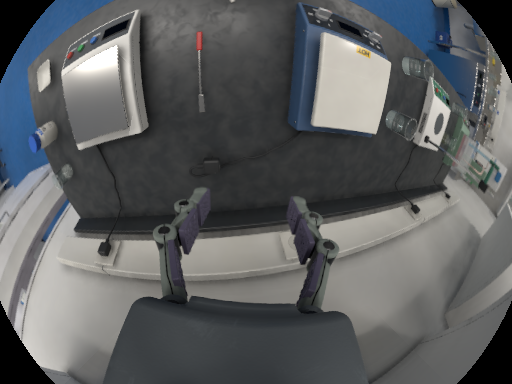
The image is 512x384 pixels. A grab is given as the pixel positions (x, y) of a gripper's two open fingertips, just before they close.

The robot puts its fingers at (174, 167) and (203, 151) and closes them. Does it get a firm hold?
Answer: No

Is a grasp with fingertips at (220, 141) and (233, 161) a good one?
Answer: No

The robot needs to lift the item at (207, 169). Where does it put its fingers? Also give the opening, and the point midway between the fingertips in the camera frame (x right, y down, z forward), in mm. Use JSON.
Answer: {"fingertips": [[196, 150], [216, 174]], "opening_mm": 82, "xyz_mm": [-122, -72, 400]}

